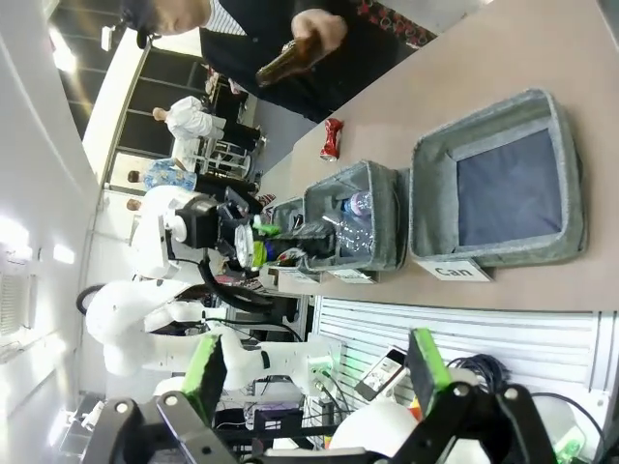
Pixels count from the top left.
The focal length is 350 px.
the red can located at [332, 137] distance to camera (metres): 1.018
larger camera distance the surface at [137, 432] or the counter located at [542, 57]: counter located at [542, 57]
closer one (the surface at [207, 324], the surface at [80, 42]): surface at [207, 324]
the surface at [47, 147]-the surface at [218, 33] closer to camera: surface at [218, 33]
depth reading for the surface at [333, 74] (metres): 1.023
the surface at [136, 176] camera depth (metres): 4.160
